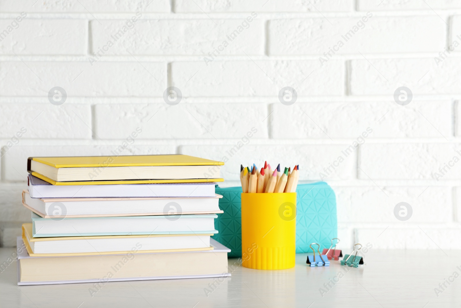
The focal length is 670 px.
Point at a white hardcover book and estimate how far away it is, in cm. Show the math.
Location: (122, 266)
Opposite edges: (18, 270), (227, 263)
Size in pixels = √((227 - 18)² + (270 - 263)²) = 209 px
Physical size ≈ 23.5 cm
Distance from the camera = focal length × physical size / size in pixels = 670 × 23.5 / 209 = 75.3 cm
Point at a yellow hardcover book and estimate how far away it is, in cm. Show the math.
Location: (124, 169)
Opposite edges: (27, 169), (219, 169)
Size in pixels = 219 - 27 = 192 px
Physical size ≈ 21.7 cm
Distance from the camera = focal length × physical size / size in pixels = 670 × 21.7 / 192 = 75.7 cm
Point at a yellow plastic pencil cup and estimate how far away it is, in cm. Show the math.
Location: (268, 230)
Opposite edges: (268, 193), (268, 269)
Size in pixels = 269 - 193 = 76 px
Physical size ≈ 9.2 cm
Distance from the camera = focal length × physical size / size in pixels = 670 × 9.2 / 76 = 81.1 cm
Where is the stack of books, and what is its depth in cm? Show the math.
Location: (121, 219)
Opposite edges: (23, 225), (222, 212)
Size in pixels = √((222 - 23)² + (225 - 212)²) = 199 px
Physical size ≈ 22.4 cm
Distance from the camera = focal length × physical size / size in pixels = 670 × 22.4 / 199 = 75.4 cm
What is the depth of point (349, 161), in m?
0.985
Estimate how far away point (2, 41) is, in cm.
95.5
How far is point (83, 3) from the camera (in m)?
0.964
